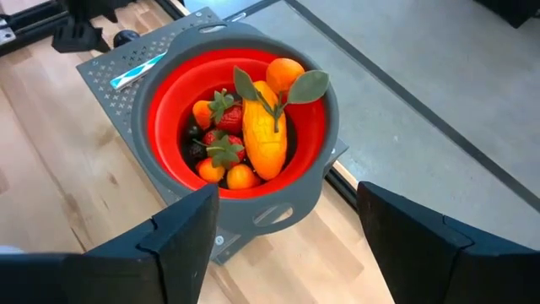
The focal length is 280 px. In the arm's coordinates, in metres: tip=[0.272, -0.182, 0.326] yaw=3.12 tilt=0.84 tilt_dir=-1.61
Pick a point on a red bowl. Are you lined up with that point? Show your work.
Red bowl: at (201, 76)
Spot straight below the gripper: (270, 268)
Error right in the image ≈ -0.087 m
Error up in the image ≈ 0.191 m
Image right, in the arm's axes = (cos(yaw), sin(yaw)) = (cos(3.12), sin(3.12)) = (-1.000, 0.022)
Image up, in the arm's axes = (-sin(yaw), cos(yaw)) = (-0.022, -1.000)
Move = error right × image right + error up × image up = -0.087 × (-1.000, 0.022) + 0.191 × (-0.022, -1.000) = (0.083, -0.193) m
Goal = tip + move = (0.272, -0.182) + (0.083, -0.193) = (0.355, -0.375) m
Distance to move = √(0.083² + (-0.193)²) = 0.210 m
Lined up (within 0.02 m)? 0.210 ≥ 0.02, so no
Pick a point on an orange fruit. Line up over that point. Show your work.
Orange fruit: at (283, 71)
Spot straight below the gripper: (270, 268)
Error right in the image ≈ 0.006 m
Error up in the image ≈ 0.169 m
Image right, in the arm's axes = (cos(yaw), sin(yaw)) = (cos(3.12), sin(3.12)) = (-1.000, 0.022)
Image up, in the arm's axes = (-sin(yaw), cos(yaw)) = (-0.022, -1.000)
Move = error right × image right + error up × image up = 0.006 × (-1.000, 0.022) + 0.169 × (-0.022, -1.000) = (-0.010, -0.169) m
Goal = tip + move = (0.272, -0.182) + (-0.010, -0.169) = (0.262, -0.351) m
Distance to move = √((-0.010)² + (-0.169)²) = 0.169 m
Lined up already (within 0.02 m)? 0.169 ≥ 0.02, so no
